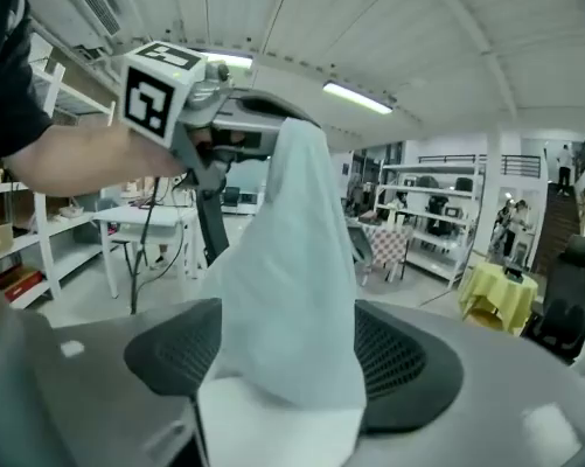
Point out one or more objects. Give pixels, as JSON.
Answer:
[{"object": "pillowcase", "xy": [290, 256]}]

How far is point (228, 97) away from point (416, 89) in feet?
10.707

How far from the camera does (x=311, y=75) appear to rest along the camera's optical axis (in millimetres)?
1898

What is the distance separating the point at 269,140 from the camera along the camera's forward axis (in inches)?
5.63

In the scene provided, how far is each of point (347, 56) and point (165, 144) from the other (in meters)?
2.681

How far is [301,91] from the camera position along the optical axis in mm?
2526

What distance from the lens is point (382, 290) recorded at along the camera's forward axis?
213.7 centimetres

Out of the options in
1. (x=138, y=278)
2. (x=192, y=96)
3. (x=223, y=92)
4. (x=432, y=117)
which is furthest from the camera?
(x=432, y=117)

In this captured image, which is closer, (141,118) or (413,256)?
(141,118)

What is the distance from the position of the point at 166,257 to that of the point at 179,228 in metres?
1.116

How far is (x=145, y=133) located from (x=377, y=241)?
226.6 centimetres

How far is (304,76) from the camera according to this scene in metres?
1.880

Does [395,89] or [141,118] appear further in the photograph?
[395,89]

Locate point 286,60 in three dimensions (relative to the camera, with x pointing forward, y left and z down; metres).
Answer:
(1.730, 0.053, -2.334)

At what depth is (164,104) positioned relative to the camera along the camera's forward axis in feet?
0.306

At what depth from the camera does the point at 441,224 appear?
3124 mm

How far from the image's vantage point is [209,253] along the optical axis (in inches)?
28.33

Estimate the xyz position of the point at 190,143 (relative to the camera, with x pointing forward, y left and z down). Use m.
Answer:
(0.125, 0.087, -0.077)
